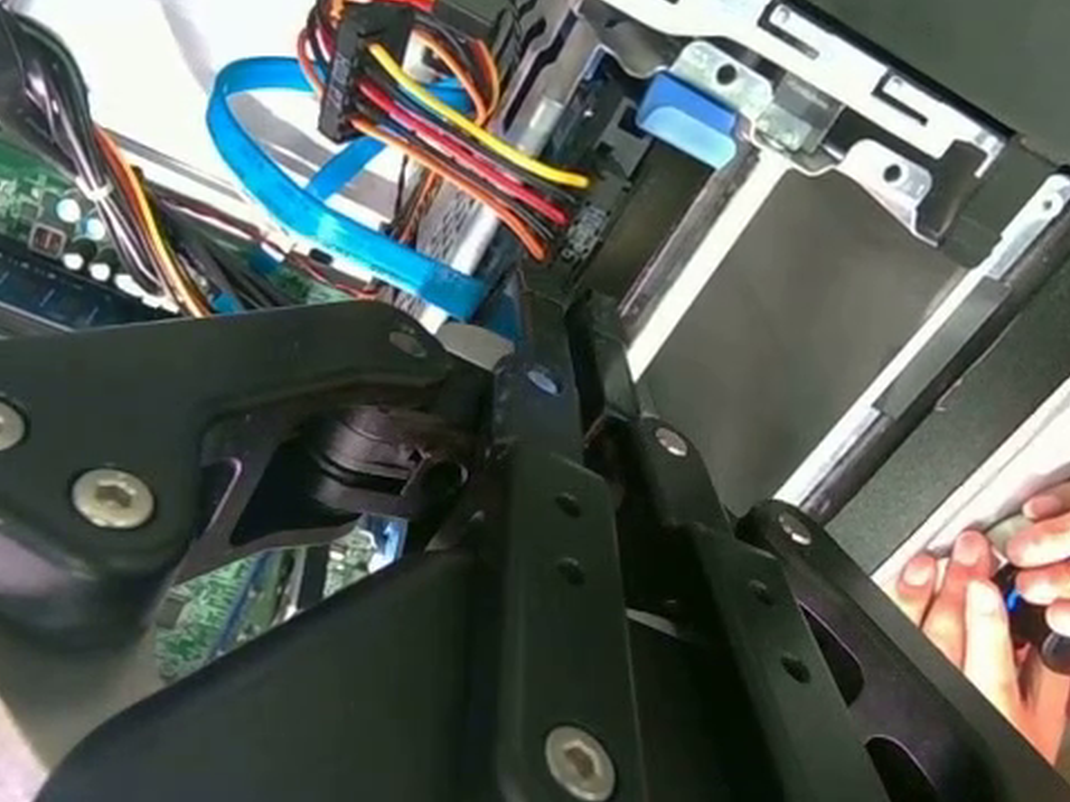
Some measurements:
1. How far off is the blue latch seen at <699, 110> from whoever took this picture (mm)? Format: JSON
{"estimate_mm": 145}
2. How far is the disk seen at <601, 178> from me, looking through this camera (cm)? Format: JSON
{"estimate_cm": 15.2}
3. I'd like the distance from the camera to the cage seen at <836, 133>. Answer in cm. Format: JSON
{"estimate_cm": 15.3}
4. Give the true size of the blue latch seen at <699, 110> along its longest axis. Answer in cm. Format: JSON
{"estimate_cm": 1.7}
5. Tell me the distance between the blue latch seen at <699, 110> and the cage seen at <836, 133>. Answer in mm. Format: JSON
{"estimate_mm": 27}
